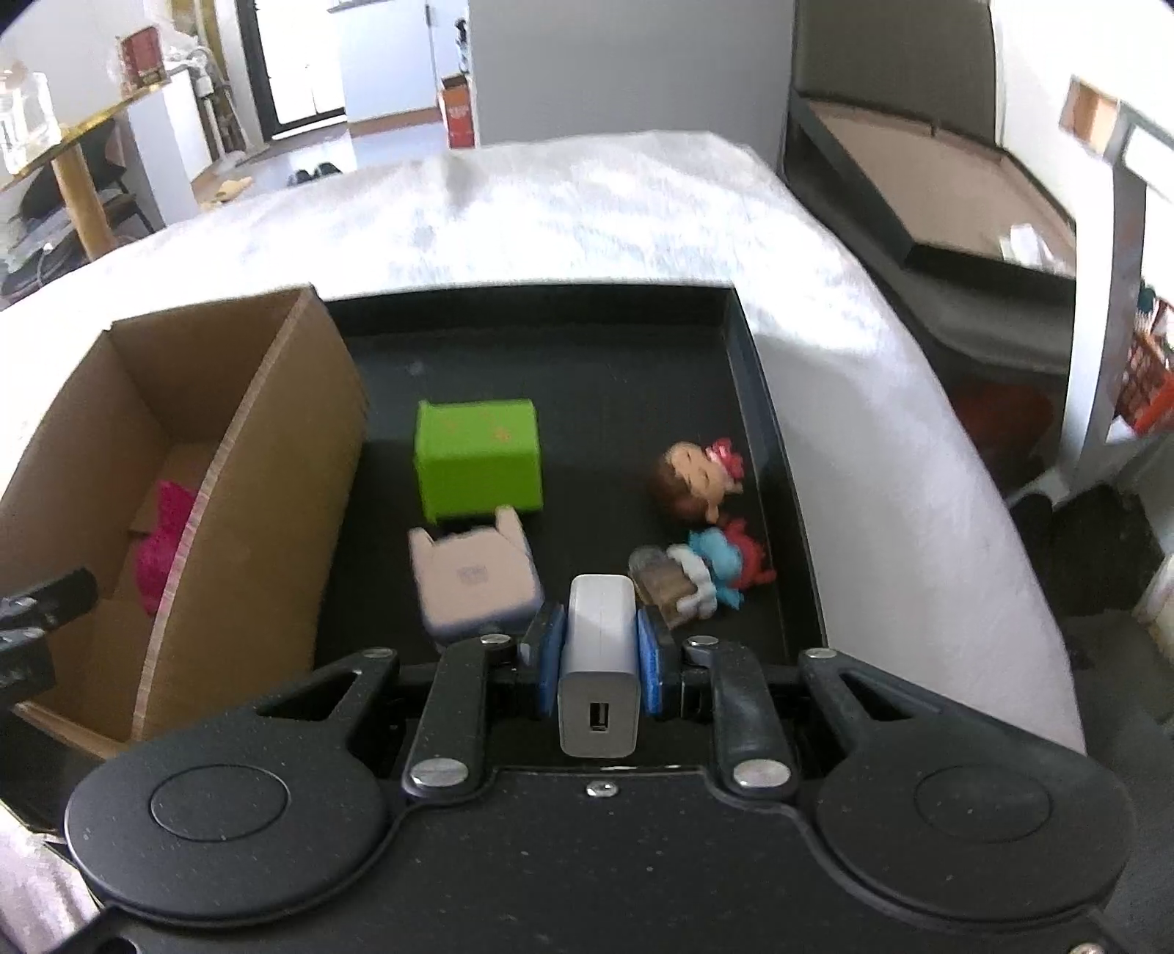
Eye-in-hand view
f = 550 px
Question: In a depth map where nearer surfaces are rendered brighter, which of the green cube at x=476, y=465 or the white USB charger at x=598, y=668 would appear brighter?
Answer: the white USB charger

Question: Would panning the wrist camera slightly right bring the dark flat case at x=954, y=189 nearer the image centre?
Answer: yes

